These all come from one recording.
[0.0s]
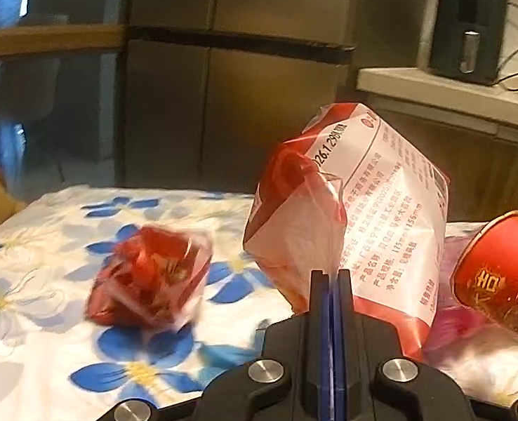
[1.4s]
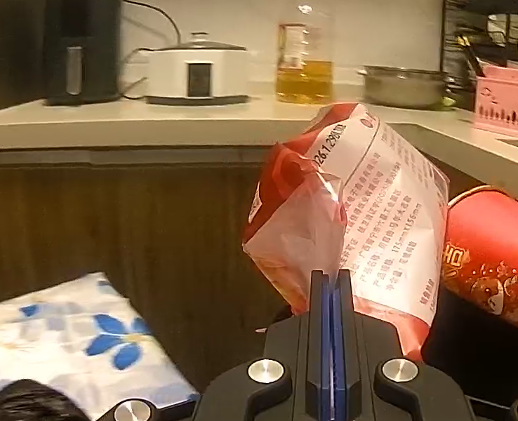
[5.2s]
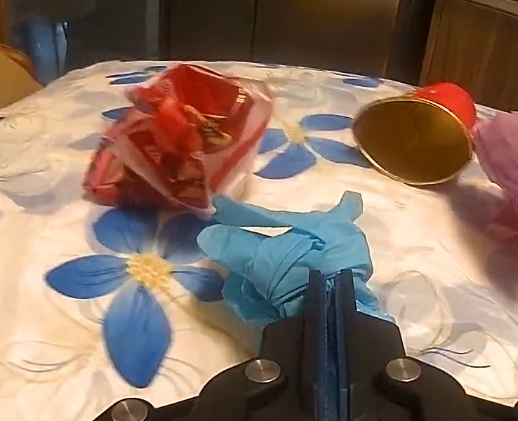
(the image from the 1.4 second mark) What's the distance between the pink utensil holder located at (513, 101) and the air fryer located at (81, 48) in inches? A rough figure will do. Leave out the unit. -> 39
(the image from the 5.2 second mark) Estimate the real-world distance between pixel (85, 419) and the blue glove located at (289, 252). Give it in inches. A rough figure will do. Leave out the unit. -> 4
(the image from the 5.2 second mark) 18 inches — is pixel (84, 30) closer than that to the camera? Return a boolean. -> false
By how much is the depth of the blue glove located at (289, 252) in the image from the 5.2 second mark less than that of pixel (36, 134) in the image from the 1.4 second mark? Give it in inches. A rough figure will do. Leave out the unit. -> 24
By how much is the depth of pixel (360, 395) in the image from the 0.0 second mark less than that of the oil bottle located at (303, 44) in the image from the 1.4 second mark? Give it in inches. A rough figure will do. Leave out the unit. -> 39
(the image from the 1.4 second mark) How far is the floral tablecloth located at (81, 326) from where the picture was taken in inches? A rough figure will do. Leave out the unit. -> 17
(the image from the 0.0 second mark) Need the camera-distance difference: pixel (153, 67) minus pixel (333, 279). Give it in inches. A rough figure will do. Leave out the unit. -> 41
